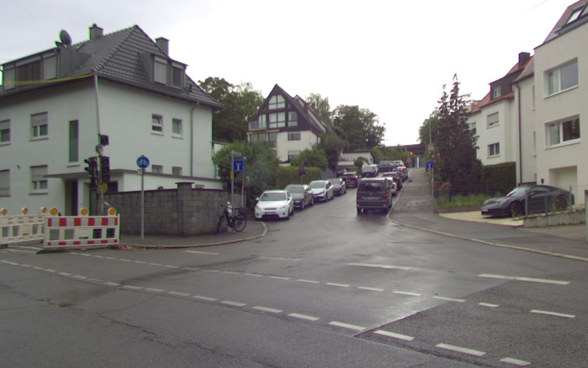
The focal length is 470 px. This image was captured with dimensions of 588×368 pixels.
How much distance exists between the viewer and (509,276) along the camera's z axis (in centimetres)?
808

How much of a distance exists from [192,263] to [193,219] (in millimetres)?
6531

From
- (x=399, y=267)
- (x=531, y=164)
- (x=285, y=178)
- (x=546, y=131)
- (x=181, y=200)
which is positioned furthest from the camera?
(x=285, y=178)

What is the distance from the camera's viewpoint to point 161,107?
29.0m

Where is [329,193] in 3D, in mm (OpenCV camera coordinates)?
(2859, 761, 37027)

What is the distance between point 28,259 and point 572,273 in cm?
1343

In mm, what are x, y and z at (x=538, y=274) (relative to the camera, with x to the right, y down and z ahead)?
(4221, 1530, 7779)

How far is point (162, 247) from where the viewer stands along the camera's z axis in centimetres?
1541

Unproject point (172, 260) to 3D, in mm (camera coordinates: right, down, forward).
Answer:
(-3123, 1927, 12719)

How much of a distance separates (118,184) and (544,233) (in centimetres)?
1831

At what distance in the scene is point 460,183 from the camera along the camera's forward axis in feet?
97.2

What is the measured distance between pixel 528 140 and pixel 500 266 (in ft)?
81.9

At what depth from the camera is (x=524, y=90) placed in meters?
31.0

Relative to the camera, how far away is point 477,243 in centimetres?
1325

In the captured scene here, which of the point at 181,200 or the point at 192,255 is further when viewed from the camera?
the point at 181,200

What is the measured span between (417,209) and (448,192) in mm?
2248

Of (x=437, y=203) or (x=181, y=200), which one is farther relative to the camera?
(x=437, y=203)

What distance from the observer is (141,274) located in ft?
33.9

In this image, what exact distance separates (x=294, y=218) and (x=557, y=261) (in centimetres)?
1761

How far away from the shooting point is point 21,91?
29.4 metres

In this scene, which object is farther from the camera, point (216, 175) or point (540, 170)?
point (216, 175)

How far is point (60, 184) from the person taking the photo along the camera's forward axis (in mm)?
27209

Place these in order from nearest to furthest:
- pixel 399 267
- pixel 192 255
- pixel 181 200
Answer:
pixel 399 267, pixel 192 255, pixel 181 200
